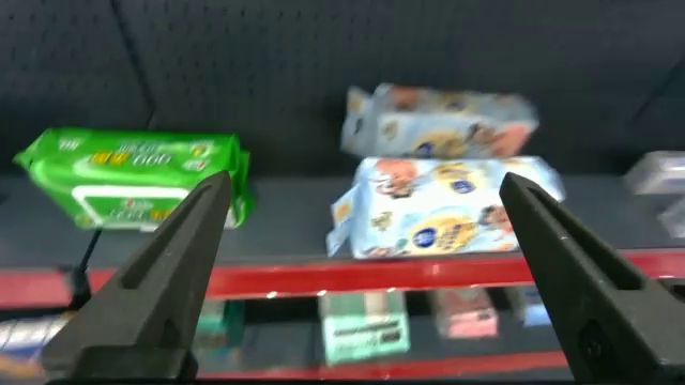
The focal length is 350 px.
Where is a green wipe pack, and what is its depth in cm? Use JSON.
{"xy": [139, 170], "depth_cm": 33.4}
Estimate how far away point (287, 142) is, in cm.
52.8
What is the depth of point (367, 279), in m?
0.412
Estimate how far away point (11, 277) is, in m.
0.354
